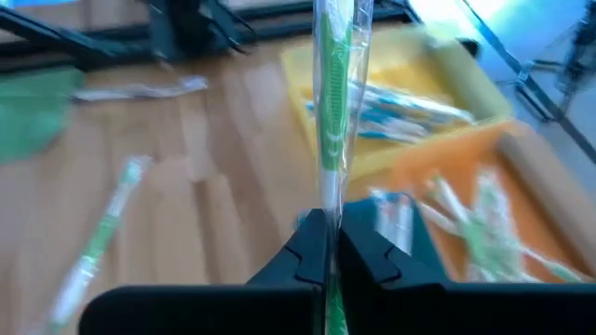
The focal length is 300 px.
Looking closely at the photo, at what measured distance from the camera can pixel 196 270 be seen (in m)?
0.321

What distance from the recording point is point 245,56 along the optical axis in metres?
0.477

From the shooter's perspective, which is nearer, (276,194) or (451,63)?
(276,194)

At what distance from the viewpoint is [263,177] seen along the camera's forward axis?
1.243ft

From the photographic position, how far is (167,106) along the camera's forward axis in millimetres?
421

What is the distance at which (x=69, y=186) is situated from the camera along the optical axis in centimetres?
35.6

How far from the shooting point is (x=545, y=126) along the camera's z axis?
61.27 inches

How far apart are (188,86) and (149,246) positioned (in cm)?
22.9

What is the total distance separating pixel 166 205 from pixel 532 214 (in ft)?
1.466

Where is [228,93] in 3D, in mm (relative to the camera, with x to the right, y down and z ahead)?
(-110, -108, 439)

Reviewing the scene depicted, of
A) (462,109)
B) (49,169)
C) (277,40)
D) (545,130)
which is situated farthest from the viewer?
(545,130)

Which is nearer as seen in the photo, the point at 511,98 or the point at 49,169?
the point at 49,169

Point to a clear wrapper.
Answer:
(332, 101)

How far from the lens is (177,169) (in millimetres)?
376

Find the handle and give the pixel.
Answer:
(328, 200)

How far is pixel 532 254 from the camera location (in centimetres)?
34.2

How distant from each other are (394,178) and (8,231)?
1.441 ft

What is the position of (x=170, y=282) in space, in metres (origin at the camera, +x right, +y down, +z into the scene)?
(-0.139, 0.121, 0.314)

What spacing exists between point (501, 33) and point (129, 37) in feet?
7.284
